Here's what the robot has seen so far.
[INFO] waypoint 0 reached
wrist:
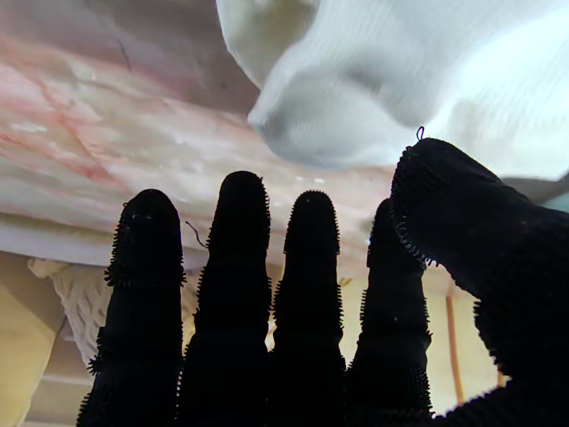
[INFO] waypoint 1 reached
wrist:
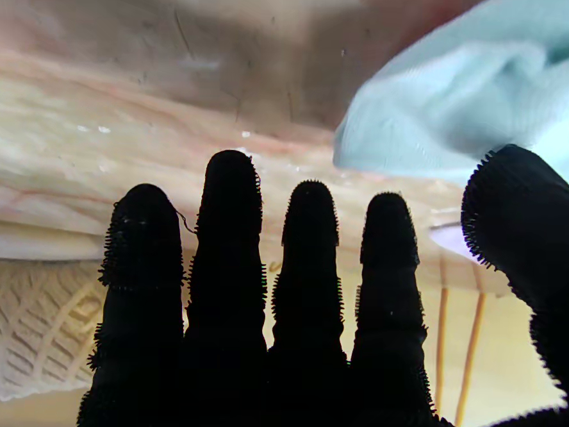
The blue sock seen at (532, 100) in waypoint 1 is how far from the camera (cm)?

approx. 8.4 cm

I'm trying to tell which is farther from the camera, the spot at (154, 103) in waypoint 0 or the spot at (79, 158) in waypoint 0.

the spot at (79, 158) in waypoint 0

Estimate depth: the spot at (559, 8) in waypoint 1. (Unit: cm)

approx. 6.7 cm

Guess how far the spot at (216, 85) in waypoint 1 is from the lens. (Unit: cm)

approx. 11.2 cm

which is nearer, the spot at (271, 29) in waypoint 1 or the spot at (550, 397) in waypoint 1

the spot at (271, 29) in waypoint 1

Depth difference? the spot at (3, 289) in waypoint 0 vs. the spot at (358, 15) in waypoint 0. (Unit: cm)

approx. 34.8 cm

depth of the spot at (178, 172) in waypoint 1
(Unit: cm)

approx. 19.1 cm

